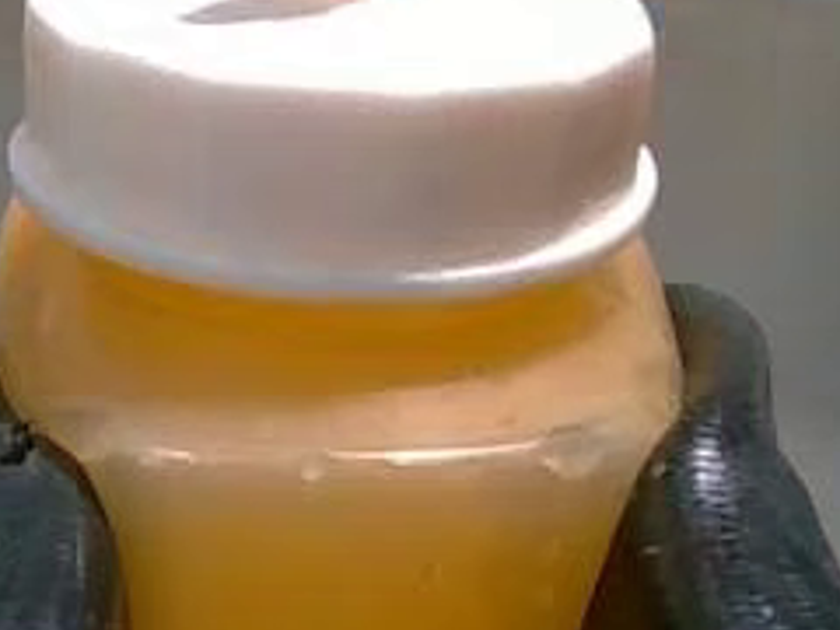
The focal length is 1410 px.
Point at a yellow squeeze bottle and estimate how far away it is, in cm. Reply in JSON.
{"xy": [330, 306], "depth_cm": 6.7}
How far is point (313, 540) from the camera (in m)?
0.069
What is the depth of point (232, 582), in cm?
7.1
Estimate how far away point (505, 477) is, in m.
0.069
